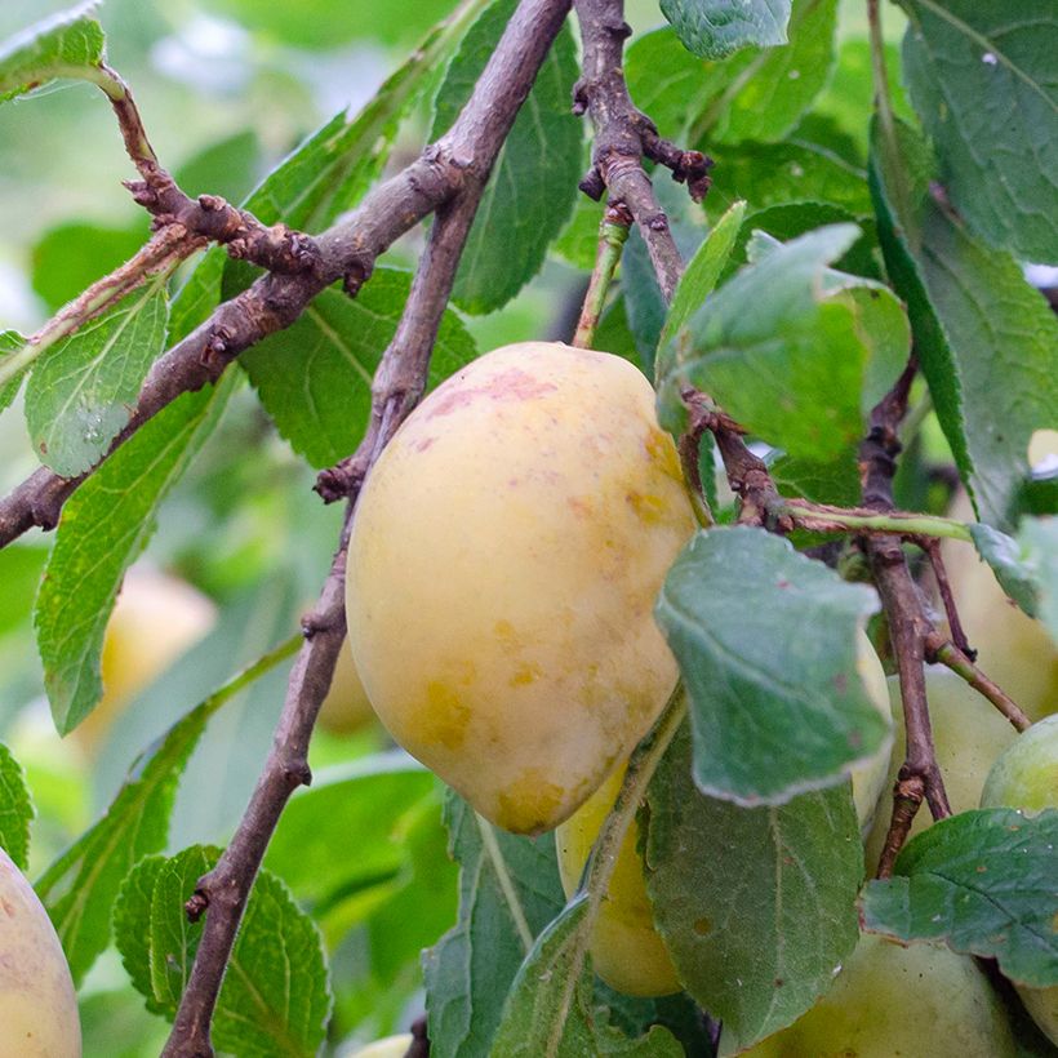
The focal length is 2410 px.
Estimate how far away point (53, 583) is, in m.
0.285
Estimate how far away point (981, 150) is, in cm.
30.1
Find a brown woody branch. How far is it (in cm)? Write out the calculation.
Position in the image: (902, 619)
Edges: (890, 871), (910, 360)
Span in pixels = sqrt((910 - 890)^2 + (871 - 360)^2) = 511 px
Real span: about 5.5 cm
Depth = focal length * real span / span in pixels = 2410 * 5.5 / 511 = 25.9 cm
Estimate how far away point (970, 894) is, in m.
0.228
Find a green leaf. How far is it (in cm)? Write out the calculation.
Position in the image: (111, 547)
Edges: (52, 712), (230, 374)
Span in pixels = sqrt((230 - 52)^2 + (712 - 374)^2) = 382 px
Real span: about 4.6 cm
Depth = focal length * real span / span in pixels = 2410 * 4.6 / 382 = 29.0 cm
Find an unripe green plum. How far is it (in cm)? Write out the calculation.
Position in the image: (520, 578)
Edges: (497, 822), (543, 346)
Span in pixels = sqrt((543 - 497)^2 + (822 - 346)^2) = 478 px
Real span: about 4.3 cm
Depth = focal length * real span / span in pixels = 2410 * 4.3 / 478 = 21.7 cm
